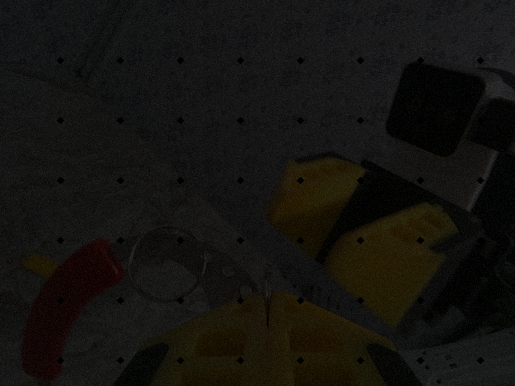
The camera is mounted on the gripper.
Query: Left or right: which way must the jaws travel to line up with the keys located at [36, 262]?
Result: left
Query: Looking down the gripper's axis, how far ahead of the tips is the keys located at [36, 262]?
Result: 201 millimetres
